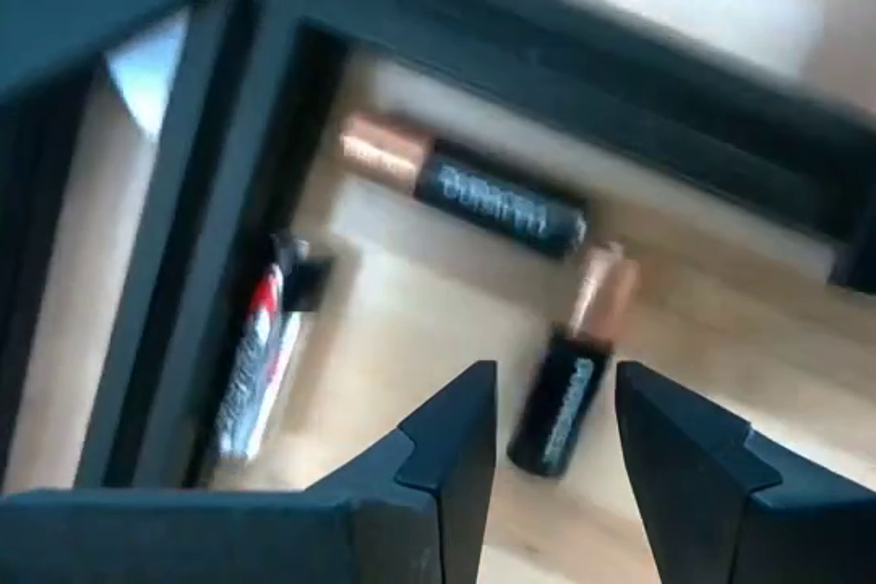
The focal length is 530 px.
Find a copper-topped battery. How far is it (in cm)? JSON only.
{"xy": [388, 148], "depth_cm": 10.4}
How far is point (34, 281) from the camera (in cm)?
12.2
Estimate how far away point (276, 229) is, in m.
0.111
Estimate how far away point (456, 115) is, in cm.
10.8
